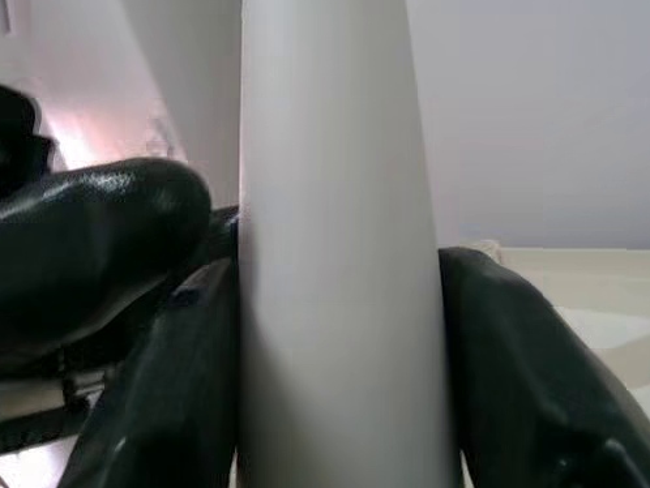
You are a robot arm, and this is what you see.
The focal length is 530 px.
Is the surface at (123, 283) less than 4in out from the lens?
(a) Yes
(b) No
a
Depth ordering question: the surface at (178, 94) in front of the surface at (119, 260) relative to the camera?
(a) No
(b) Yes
a
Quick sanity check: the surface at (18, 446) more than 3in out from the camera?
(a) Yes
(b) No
a
